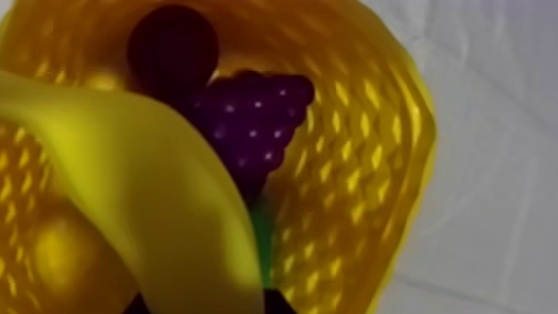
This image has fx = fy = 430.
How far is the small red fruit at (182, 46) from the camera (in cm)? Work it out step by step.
Real size: about 4.3 cm
Edges: (128, 61), (217, 37)
Apparent size = sqrt((217 - 128)^2 + (61 - 37)^2) = 92 px
Distance from the camera = focal length * real size / apparent size = 430 * 4.3 / 92 = 20.1 cm
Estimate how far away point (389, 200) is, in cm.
18.7
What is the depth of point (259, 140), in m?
0.199
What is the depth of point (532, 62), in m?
0.281
